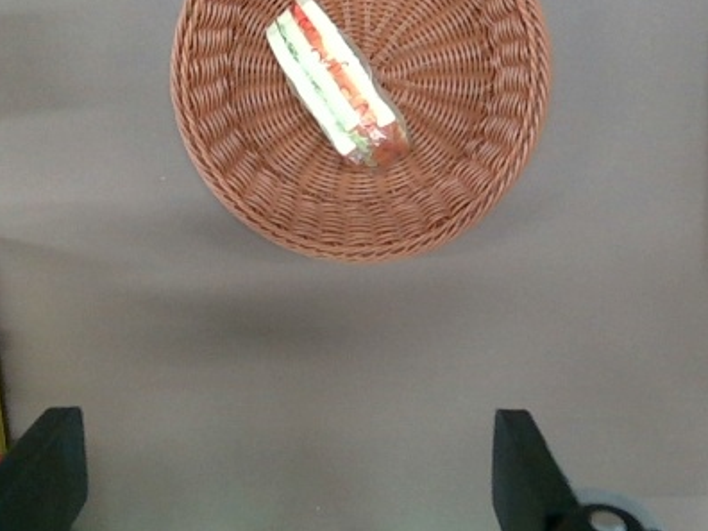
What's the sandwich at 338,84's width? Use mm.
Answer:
50
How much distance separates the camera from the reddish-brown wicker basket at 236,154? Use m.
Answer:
0.582
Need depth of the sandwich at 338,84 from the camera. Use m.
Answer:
0.491
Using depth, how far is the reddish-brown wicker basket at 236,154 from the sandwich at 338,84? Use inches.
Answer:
5.2
